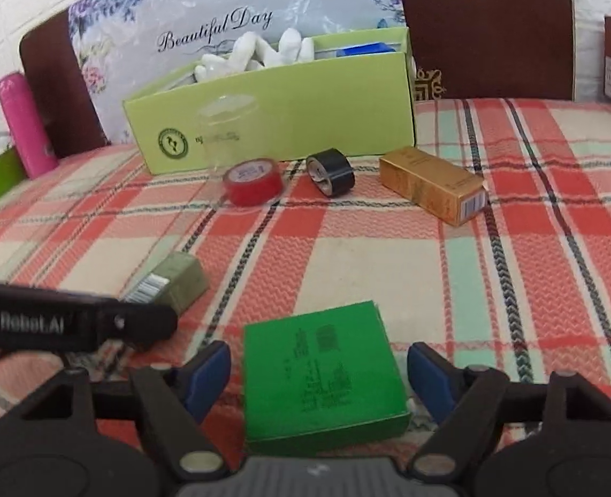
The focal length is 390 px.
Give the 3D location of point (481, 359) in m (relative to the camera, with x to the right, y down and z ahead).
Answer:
(0.077, 0.049, 0.158)

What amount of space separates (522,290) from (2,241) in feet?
1.677

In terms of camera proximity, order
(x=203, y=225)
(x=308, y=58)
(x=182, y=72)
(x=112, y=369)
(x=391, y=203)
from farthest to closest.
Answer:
(x=182, y=72), (x=308, y=58), (x=203, y=225), (x=391, y=203), (x=112, y=369)

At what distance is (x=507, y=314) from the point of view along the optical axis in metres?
0.175

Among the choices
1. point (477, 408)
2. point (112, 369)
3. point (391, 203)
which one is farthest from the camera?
point (391, 203)

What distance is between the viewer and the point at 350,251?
0.783 ft

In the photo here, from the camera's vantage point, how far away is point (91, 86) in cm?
52.8

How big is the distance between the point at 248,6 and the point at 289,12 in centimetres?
5.3

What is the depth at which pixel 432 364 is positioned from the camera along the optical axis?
0.108 metres

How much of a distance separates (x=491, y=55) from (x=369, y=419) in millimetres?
437

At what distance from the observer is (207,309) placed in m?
0.218

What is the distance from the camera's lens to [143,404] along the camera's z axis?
7.3cm

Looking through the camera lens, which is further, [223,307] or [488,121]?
[488,121]

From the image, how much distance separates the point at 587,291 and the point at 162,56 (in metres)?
0.549

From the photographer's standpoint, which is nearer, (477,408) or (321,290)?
(477,408)

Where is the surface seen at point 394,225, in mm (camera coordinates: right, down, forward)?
(57, -15, 252)

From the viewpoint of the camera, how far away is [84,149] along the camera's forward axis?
614 mm

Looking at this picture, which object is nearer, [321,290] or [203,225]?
[321,290]

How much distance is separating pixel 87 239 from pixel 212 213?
0.421ft

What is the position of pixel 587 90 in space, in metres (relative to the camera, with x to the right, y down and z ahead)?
(0.356, -0.202, 0.382)

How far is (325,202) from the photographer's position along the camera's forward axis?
290 millimetres

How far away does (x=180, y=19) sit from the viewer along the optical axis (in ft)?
1.458

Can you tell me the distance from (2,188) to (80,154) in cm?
16.4
